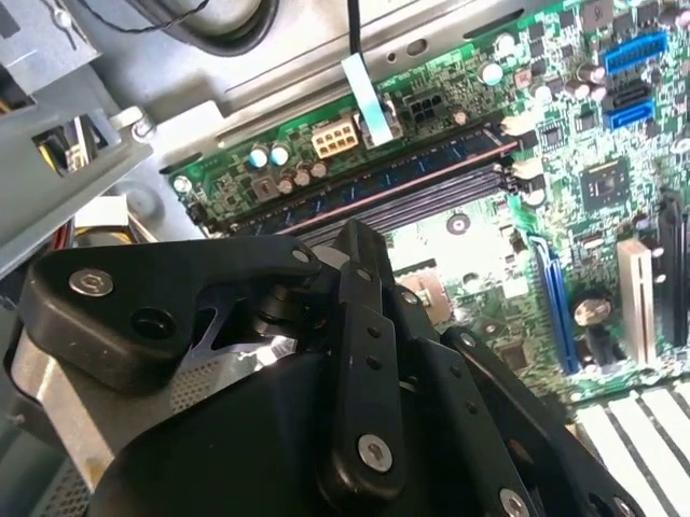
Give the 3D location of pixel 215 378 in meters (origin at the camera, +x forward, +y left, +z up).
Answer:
(0.213, 0.065, -0.060)

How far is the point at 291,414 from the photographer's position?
0.235ft

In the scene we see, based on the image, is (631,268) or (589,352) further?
(589,352)

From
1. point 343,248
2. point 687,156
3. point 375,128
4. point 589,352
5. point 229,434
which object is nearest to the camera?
point 229,434

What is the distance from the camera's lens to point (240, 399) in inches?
2.75

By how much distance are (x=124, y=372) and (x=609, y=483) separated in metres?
0.092

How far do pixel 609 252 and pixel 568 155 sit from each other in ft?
0.211

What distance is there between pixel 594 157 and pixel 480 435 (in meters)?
0.174

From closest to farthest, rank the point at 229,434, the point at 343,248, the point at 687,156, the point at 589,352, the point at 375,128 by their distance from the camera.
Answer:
the point at 229,434, the point at 343,248, the point at 375,128, the point at 687,156, the point at 589,352

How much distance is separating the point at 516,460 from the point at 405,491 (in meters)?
0.040

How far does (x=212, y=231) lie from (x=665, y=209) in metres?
0.221

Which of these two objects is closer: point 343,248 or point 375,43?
point 343,248

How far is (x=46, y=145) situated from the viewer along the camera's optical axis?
17.4 centimetres

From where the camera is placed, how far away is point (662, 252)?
0.698ft

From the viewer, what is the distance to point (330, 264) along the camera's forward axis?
0.412ft

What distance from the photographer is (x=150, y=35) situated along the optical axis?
0.185 m

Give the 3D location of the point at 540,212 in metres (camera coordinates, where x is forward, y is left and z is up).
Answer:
(0.213, -0.099, 0.023)

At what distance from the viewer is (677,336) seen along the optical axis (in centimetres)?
24.6

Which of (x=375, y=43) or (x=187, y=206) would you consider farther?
(x=187, y=206)

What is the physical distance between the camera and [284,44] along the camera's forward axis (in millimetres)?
188

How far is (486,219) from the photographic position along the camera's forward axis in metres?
0.216

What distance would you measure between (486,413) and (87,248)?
0.264 ft

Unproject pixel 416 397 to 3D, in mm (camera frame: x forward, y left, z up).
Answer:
(88, -15, -29)
